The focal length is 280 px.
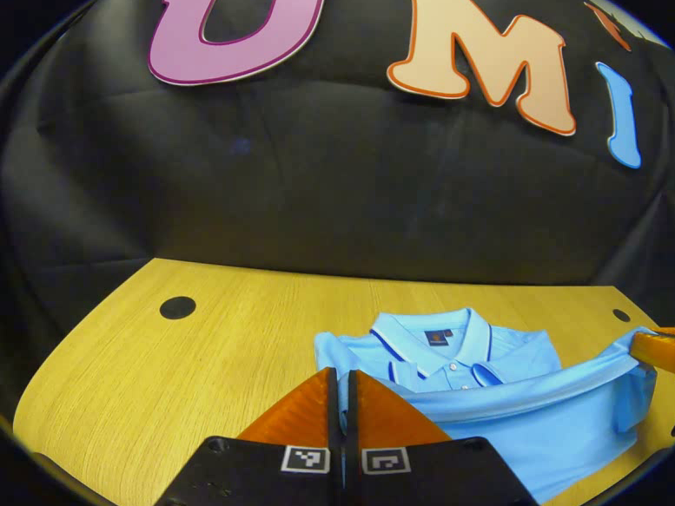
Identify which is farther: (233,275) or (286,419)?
(233,275)

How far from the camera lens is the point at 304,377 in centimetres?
25.1

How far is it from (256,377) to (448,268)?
0.341 metres

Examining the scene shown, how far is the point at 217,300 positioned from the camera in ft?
1.169

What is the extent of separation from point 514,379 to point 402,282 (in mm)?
250

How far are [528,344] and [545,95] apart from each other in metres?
0.417

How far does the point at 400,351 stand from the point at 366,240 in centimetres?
19.0

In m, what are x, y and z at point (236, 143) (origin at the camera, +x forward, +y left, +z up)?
(0.328, 0.135, 0.166)

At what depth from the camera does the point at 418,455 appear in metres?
0.060

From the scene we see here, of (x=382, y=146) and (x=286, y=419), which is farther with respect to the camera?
(x=382, y=146)

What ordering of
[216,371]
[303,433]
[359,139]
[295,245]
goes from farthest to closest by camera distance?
[295,245] → [359,139] → [216,371] → [303,433]

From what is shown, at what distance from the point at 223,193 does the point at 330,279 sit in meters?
0.221

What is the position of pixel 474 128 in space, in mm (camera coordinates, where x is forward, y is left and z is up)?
(310, -185, 193)

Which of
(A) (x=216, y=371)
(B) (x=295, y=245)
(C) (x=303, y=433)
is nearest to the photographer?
(C) (x=303, y=433)

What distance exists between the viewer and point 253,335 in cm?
30.4

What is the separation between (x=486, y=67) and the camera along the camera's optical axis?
0.256 metres

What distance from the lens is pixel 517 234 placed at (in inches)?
15.41

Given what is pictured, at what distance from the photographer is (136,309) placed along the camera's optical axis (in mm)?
308

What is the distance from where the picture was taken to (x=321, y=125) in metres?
0.317

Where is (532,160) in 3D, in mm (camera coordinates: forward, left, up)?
(326, -294, 163)

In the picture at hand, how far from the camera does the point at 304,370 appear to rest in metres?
0.261

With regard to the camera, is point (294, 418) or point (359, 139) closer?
point (294, 418)

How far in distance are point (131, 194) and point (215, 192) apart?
0.164 metres
